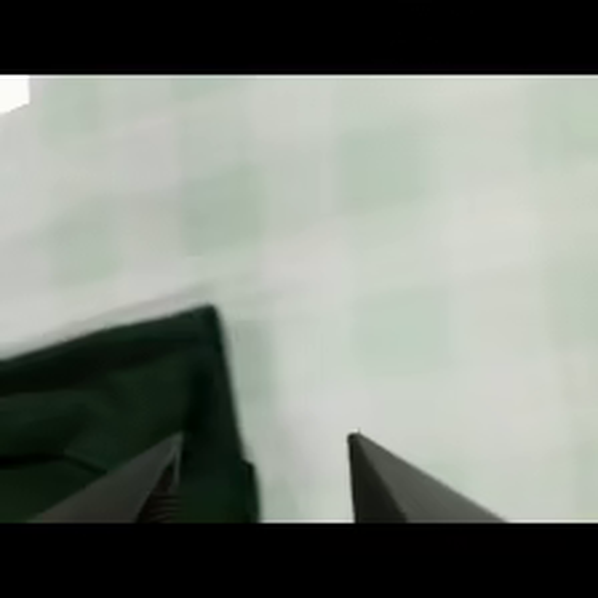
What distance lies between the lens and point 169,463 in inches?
6.76

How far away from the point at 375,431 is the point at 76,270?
179 millimetres

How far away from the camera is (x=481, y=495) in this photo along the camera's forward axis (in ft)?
0.863

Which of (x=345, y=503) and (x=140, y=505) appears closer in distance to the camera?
(x=140, y=505)

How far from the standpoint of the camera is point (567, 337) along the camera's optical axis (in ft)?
0.837

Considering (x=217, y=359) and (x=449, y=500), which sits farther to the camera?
(x=217, y=359)

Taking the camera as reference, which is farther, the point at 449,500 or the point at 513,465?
the point at 513,465

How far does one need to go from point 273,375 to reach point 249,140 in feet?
0.386

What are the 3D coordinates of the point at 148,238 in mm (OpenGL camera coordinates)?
(-58, 49, -320)

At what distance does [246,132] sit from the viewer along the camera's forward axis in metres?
0.306

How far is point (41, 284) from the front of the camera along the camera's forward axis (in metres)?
0.339

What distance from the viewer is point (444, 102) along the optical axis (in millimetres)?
276

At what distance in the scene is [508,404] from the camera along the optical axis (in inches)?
10.27

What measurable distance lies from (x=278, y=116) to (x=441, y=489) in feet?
0.697

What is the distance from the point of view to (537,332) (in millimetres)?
259

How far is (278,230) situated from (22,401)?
16.8 cm

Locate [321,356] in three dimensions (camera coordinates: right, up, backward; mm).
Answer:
(29, -11, -287)

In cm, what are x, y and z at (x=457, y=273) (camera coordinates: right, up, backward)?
(8.8, 2.6, -27.0)

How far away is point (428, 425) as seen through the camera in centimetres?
27.0

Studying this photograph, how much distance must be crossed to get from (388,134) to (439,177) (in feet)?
0.104

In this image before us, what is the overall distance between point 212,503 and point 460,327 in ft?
0.478
